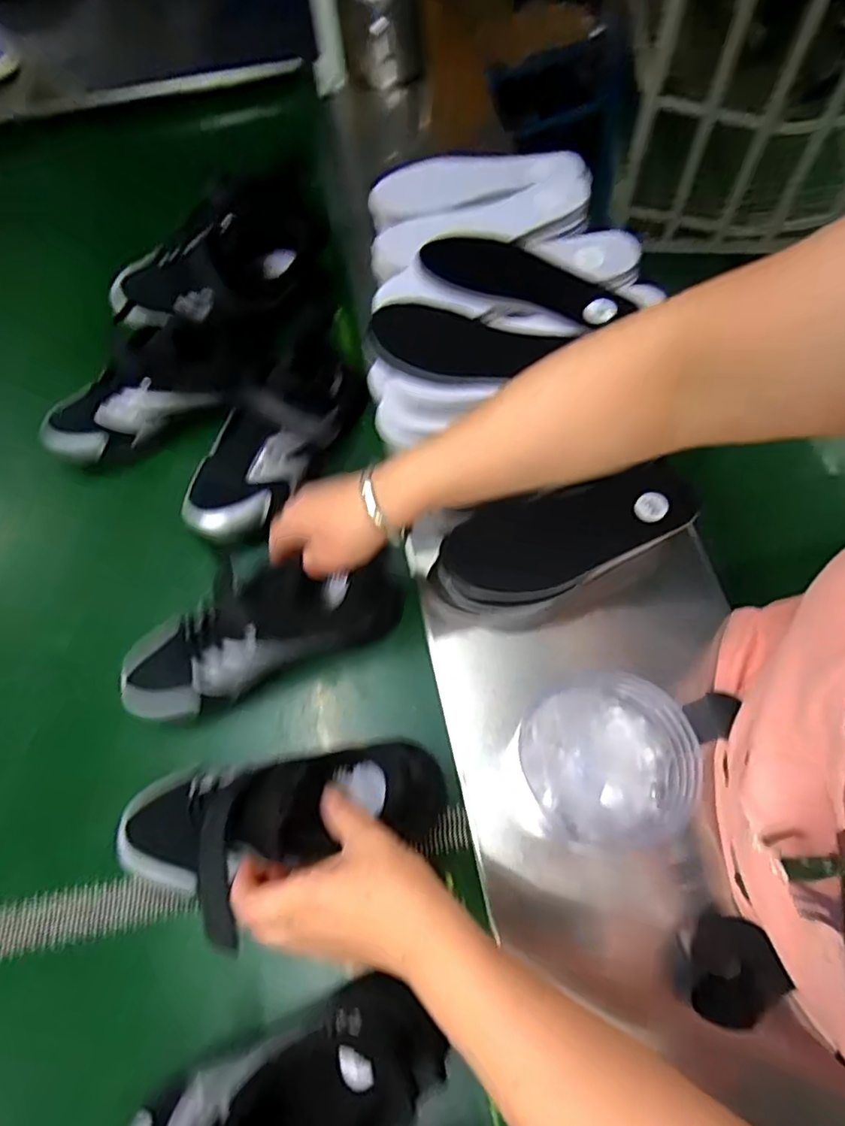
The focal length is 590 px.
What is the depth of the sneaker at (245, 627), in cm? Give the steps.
Opposite edges: (120, 694), (396, 578)
Actual size across the line of sight ≈ 23.1 cm
Apparent size = sqrt((396 - 120)^2 + (694 - 578)^2) = 299 px
Depth = focal length * actual size / apparent size = 590 * 23.1 / 299 = 45.6 cm
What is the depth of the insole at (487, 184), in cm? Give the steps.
Opposite edges: (367, 205), (581, 157)
Actual size across the line of sight ≈ 23.1 cm
Apparent size = sqrt((581 - 367)^2 + (205 - 157)^2) = 219 px
Depth = focal length * actual size / apparent size = 590 * 23.1 / 219 = 62.2 cm
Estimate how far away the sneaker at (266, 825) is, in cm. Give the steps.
Opposite edges: (159, 887), (417, 744)
Actual size across the line of sight ≈ 19.7 cm
Apparent size = sqrt((417 - 159)^2 + (887 - 744)^2) = 295 px
Depth = focal length * actual size / apparent size = 590 * 19.7 / 295 = 39.4 cm
